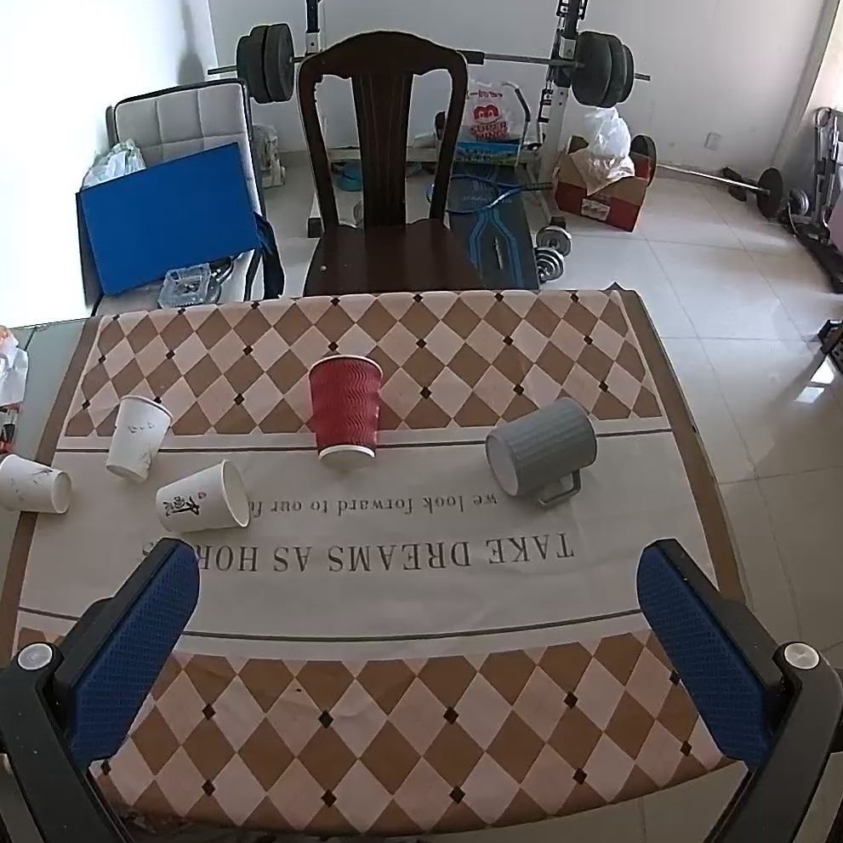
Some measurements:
Prompt: Work out how far the red ribbed cup seen at <345, 410> is from the camera's viewpoint. Use mm. Answer in JSON.
Response: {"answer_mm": 582}

Prompt: I'd like the distance from the camera to the grey mug seen at <541, 449>. Use mm. Answer in JSON.
Response: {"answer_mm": 546}

Prompt: How far from the camera would you say the black character seen at <179, 505> is in mm? Answer in JSON.
Response: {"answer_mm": 517}

